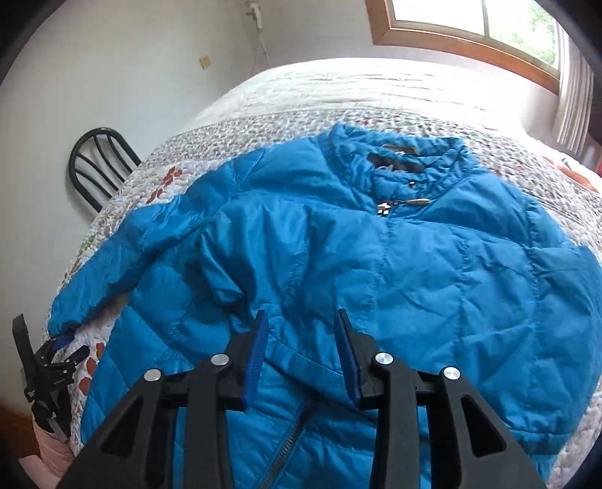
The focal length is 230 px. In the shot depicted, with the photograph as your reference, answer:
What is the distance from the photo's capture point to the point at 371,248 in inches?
6.28

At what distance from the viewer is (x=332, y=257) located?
6.43 inches

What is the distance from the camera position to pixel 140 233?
9.35 inches

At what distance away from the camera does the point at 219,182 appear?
26.3cm

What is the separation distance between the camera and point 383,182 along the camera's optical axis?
0.21 meters

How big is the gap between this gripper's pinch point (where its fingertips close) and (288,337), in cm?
2.9

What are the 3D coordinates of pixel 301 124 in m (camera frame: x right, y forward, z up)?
(0.003, 0.351, 0.226)

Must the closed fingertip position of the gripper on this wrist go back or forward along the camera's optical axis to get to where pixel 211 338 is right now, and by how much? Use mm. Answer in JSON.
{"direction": "forward", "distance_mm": 29}

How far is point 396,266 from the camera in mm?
149

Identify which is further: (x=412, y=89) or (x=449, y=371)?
(x=412, y=89)

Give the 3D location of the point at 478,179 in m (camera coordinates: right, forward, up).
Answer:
(0.185, 0.176, 0.079)

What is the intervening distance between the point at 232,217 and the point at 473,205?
216 mm

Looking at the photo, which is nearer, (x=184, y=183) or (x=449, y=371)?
(x=449, y=371)

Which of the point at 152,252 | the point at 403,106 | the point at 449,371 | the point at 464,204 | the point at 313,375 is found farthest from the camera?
the point at 403,106

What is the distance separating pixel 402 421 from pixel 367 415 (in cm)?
7.8

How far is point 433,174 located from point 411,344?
0.17 m

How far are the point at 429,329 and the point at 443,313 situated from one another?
0.01 meters

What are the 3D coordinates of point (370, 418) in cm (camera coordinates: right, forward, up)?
(4.1, 10.5, -9.3)

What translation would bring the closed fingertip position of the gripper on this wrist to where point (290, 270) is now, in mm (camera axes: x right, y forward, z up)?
(-8, 40, 26)

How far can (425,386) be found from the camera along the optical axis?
0.209 feet

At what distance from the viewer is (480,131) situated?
25.0cm

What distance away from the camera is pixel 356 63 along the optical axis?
23.24 inches

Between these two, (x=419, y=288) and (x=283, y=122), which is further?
(x=283, y=122)

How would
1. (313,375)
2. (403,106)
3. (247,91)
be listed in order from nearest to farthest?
(313,375) → (403,106) → (247,91)

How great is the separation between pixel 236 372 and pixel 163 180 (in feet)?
1.47

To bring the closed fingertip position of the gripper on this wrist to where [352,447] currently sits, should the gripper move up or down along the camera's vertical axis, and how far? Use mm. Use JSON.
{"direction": "down", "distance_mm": 74}

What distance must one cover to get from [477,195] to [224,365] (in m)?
0.24
